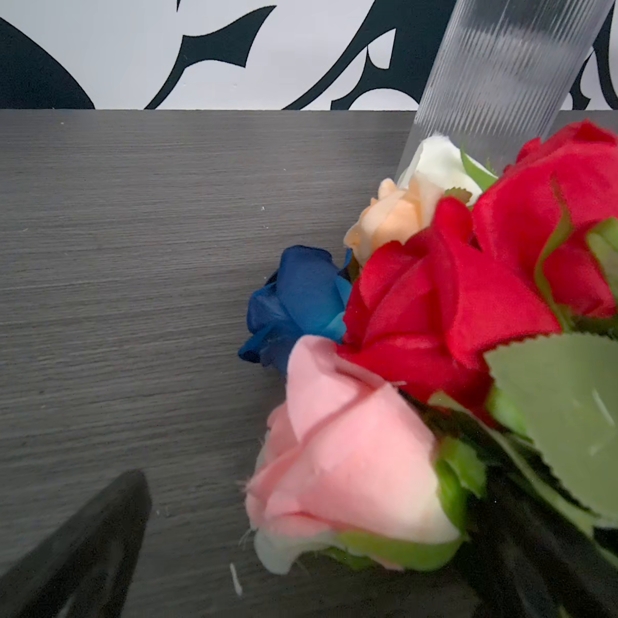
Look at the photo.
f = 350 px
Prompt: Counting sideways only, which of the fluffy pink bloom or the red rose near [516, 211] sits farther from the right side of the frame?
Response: the fluffy pink bloom

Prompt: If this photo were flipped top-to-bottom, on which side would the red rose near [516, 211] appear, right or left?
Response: right

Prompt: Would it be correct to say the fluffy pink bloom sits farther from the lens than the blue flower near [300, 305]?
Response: no

